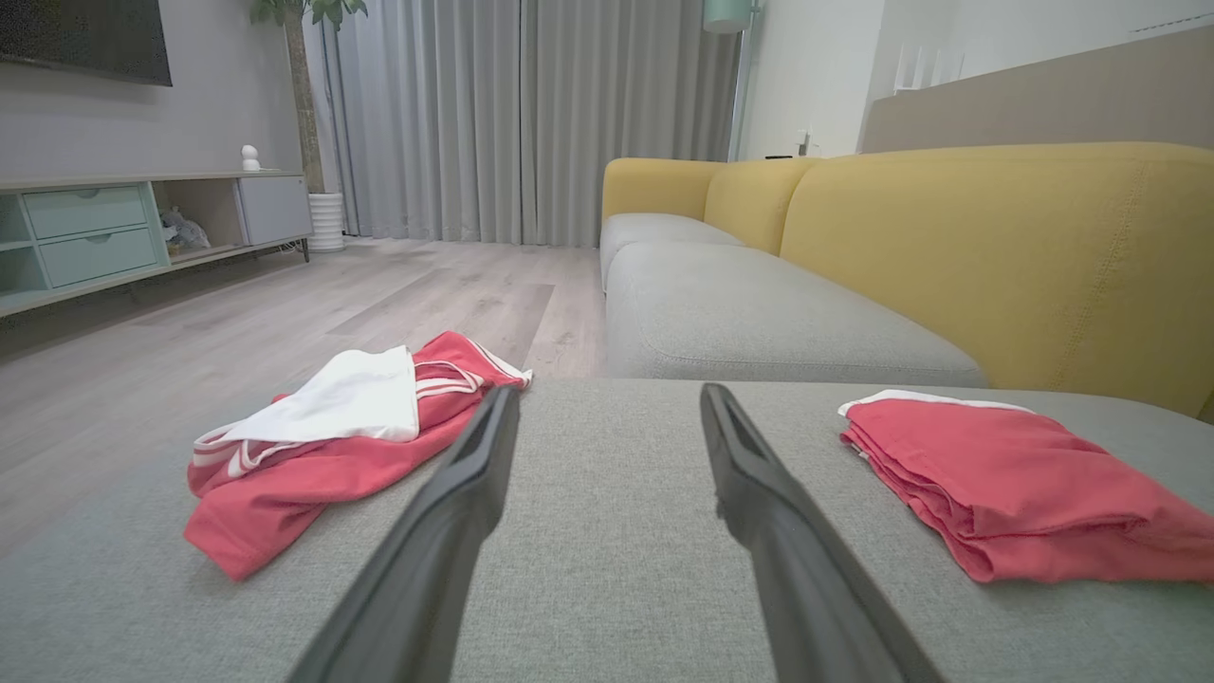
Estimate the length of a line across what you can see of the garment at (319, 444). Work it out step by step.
True size ≈ 26.0 cm
Opposite edges: (185, 531), (476, 345)
Size in pixels = √((476 − 185)² + (531 − 345)²) = 345 px
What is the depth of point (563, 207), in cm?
357.1
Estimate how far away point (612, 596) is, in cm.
22.8
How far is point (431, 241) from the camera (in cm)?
353.4
